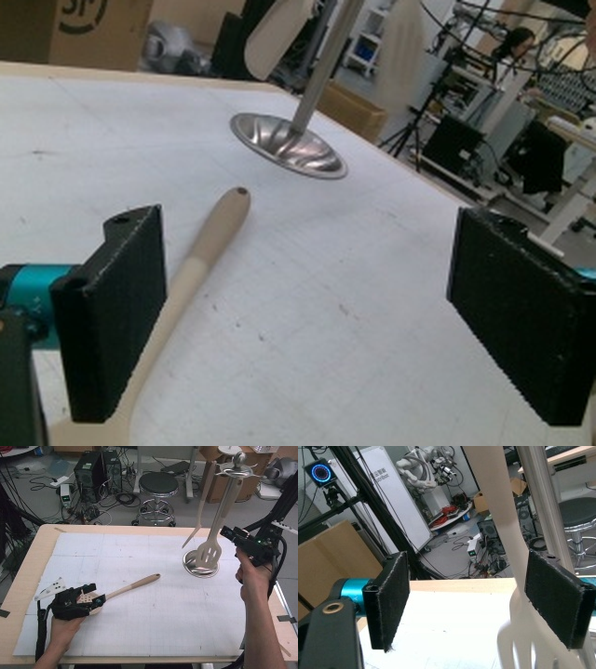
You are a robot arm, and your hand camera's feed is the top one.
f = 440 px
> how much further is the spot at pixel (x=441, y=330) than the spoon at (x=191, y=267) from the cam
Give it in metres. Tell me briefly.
Estimated 0.08m.
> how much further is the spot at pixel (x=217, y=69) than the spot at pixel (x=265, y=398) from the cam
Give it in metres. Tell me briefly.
Estimated 2.63m.
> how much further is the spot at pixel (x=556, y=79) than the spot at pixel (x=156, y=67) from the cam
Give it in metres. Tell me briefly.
Estimated 1.17m.
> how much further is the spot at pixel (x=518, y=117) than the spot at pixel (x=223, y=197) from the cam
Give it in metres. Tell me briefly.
Estimated 3.00m.
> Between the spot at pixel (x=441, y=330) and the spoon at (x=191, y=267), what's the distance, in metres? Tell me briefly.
That's roughly 0.19m.
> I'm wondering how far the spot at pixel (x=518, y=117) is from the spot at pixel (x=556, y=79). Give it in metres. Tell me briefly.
~0.54m
